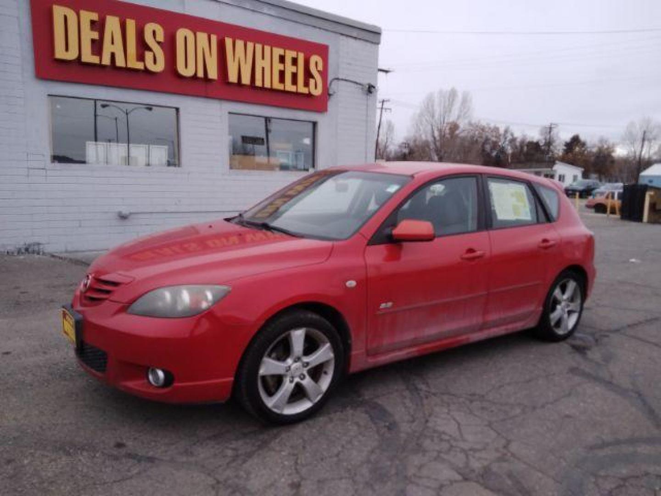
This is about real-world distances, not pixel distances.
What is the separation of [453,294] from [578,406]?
3.60 ft

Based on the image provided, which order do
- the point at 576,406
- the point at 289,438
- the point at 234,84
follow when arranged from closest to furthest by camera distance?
1. the point at 289,438
2. the point at 576,406
3. the point at 234,84

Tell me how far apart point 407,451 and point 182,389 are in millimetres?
1265

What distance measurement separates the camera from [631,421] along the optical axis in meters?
3.22

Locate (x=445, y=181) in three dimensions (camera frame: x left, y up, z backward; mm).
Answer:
(-883, 511, -3875)

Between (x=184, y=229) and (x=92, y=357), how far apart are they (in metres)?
1.34

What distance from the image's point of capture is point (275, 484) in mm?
2451

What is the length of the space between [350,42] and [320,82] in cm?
135

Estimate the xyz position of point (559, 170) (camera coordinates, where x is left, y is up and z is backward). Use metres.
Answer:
(-34.34, 11.59, -75.88)

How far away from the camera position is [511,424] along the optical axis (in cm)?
313

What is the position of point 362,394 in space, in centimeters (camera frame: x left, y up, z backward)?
(-22, -100, -346)

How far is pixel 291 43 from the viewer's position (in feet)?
33.2

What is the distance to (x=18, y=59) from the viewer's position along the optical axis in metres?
7.72

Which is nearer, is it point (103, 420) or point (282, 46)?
point (103, 420)

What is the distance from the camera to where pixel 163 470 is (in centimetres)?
252

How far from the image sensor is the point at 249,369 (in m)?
2.79

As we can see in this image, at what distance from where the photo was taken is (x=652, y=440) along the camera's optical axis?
9.86 feet

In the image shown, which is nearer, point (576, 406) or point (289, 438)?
point (289, 438)

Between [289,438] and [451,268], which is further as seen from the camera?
[451,268]

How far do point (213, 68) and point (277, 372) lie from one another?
304 inches

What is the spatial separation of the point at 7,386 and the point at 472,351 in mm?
3530

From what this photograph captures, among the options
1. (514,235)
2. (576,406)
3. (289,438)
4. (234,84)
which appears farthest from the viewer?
(234,84)

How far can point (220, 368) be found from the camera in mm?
2713
